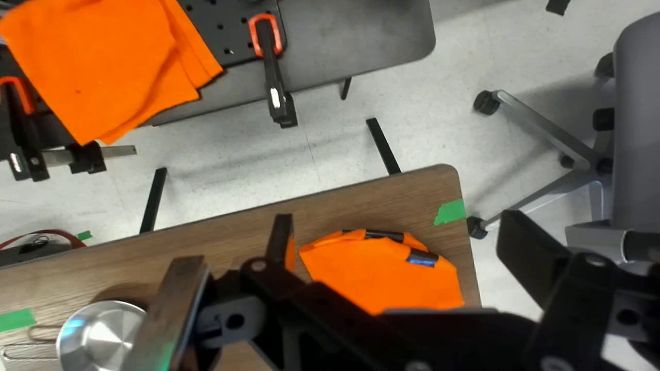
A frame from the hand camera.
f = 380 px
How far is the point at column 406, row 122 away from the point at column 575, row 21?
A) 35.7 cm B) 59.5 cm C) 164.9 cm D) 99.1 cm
B) 59.5 cm

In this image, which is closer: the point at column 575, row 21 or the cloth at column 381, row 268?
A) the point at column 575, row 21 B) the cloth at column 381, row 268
B) the cloth at column 381, row 268

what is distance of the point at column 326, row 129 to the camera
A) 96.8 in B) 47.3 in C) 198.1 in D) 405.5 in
B) 47.3 in

